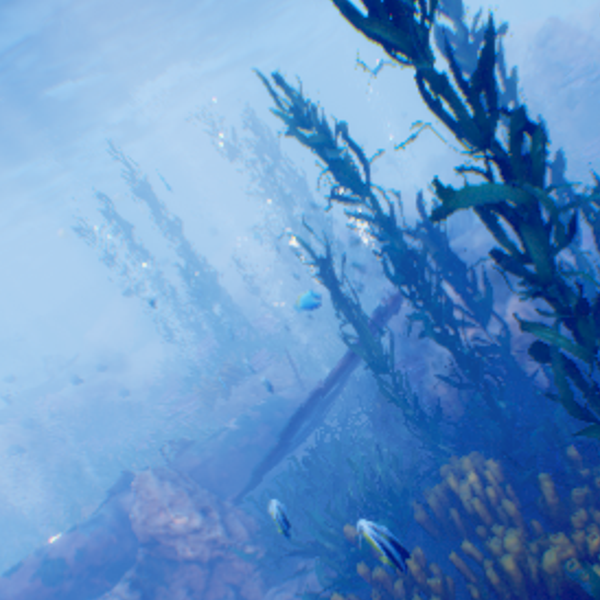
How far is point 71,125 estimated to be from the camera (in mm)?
38141

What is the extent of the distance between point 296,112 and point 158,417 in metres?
18.3

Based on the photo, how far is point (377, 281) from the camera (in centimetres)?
2500

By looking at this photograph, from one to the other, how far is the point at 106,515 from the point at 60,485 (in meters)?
13.1

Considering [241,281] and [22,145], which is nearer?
[22,145]

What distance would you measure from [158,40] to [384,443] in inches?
1021

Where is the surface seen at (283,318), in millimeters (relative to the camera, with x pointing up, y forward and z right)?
(-900, 25932, -466)

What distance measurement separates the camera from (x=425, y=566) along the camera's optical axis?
7.35 m

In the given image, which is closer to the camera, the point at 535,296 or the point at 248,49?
the point at 535,296

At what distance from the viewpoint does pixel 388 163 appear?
122 ft

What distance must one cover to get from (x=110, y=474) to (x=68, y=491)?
142 cm

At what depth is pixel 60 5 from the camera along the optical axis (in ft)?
78.3

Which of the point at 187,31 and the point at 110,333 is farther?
the point at 110,333

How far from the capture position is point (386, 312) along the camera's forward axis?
11325 millimetres

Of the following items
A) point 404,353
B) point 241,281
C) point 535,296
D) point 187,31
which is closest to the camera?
point 535,296

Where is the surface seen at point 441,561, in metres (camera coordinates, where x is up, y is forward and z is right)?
(-3.02, 7.53, 1.63)

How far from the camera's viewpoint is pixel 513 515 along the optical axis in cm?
675

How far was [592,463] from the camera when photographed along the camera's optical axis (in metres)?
7.43

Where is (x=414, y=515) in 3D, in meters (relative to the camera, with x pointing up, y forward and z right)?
(-2.60, 7.95, 1.39)

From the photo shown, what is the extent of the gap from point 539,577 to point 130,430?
24610mm

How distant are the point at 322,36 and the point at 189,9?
30.5 m

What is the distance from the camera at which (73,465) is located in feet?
88.5

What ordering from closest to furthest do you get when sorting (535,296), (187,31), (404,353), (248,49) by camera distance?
(535,296) < (404,353) < (187,31) < (248,49)
